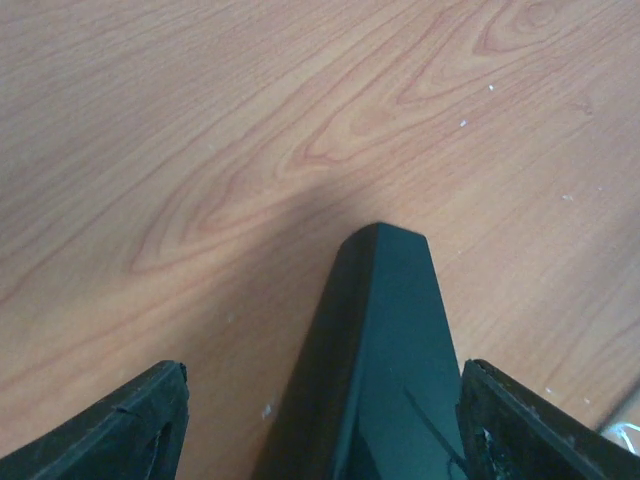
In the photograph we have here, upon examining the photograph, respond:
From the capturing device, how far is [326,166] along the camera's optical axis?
0.207 meters

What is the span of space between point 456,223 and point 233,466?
168 millimetres

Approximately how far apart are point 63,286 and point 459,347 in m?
0.195

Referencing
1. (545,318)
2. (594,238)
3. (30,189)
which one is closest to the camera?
(30,189)

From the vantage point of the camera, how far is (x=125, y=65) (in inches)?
7.34

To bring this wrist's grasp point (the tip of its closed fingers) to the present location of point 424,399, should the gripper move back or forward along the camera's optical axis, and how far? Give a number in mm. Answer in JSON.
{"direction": "forward", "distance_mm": 31}

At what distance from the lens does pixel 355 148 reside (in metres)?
0.213

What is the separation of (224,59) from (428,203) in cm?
13.3

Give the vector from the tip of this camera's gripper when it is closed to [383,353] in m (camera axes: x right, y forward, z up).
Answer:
(0.021, 0.037, -0.003)

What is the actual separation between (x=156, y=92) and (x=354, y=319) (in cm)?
14.3

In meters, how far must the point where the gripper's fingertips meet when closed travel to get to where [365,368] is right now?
0.036

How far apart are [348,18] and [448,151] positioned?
0.097 m

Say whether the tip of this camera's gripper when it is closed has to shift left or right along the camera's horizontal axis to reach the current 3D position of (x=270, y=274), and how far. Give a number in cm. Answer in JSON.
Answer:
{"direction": "left", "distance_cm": 2.4}

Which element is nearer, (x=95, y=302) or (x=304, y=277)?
(x=95, y=302)

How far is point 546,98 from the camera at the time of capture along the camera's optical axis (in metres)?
0.257

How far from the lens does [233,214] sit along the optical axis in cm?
18.9

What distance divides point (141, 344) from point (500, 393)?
0.486 ft

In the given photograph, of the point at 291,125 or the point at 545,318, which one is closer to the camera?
the point at 291,125

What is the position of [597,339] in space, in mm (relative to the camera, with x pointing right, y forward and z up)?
(173, 238, -60)

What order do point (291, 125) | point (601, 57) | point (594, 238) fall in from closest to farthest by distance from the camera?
point (291, 125) → point (594, 238) → point (601, 57)

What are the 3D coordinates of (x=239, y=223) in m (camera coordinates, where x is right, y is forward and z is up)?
(-0.037, 0.190, 0.009)

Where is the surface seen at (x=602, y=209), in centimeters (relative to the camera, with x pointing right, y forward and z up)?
(18.9, 25.5, 2.1)

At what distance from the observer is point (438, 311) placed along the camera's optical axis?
150 mm

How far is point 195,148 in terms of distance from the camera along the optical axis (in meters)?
0.189

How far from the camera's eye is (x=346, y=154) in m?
0.211

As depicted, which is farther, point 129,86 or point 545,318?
point 545,318

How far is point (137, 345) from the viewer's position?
169 millimetres
